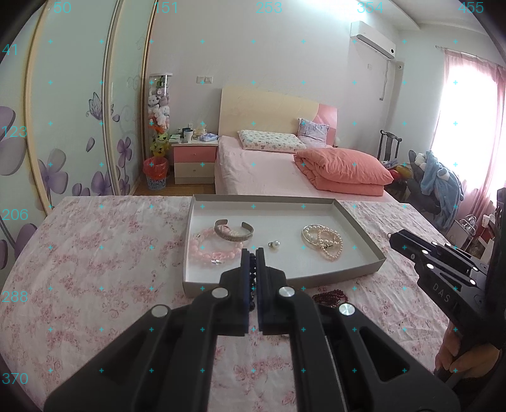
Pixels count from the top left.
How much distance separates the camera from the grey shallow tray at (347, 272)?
Around 0.25 m
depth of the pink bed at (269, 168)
Around 1.46 m
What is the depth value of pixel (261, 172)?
Around 1.36 m
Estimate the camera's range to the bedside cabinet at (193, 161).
Around 1.85 m
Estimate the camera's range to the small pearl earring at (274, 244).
Around 0.32 m
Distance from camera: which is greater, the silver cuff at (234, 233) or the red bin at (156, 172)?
The red bin
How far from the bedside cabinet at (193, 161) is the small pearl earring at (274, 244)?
Around 1.73 m
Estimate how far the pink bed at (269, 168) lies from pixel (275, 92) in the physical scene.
Around 1.15 m
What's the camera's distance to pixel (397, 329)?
Around 0.19 m
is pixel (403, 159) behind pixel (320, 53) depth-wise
Yes
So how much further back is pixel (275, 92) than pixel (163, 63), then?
Around 0.46 m
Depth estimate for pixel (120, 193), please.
Around 1.38 m
